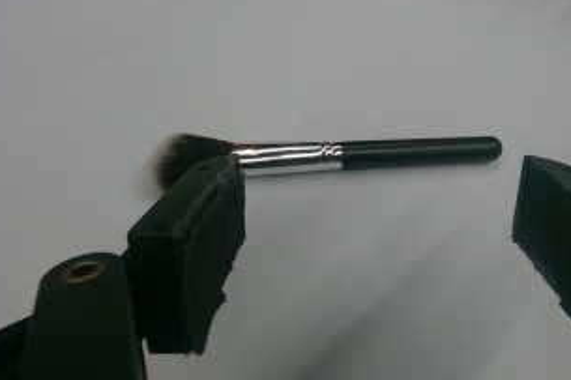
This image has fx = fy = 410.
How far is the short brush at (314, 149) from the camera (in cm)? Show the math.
Actual size ≈ 13.9 cm
Edge pixels: (158, 162), (472, 136)
Apparent size = √((472 - 158)² + (162 - 136)²) = 315 px
Depth = focal length × actual size / apparent size = 410 × 13.9 / 315 = 18.1 cm
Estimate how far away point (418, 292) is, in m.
0.147
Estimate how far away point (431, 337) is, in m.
0.139
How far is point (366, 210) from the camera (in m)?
0.167
